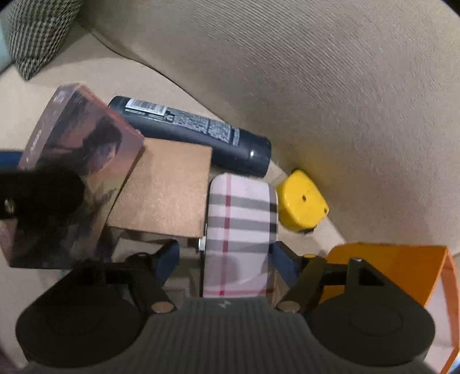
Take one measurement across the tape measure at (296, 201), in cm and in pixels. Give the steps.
Real size ≈ 4.4 cm
Endpoints: (280, 183), (317, 225)
Size in pixels = sqrt((317 - 280)^2 + (225 - 183)^2) = 56 px
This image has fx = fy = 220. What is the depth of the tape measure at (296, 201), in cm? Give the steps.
Distance = focal length * real size / size in pixels = 220 * 4.4 / 56 = 17.3 cm
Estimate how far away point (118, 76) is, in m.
0.162
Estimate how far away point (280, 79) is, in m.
0.117
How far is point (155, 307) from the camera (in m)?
0.056
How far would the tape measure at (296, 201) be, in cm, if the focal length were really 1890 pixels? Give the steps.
Distance = focal length * real size / size in pixels = 1890 * 4.4 / 56 = 148.5 cm
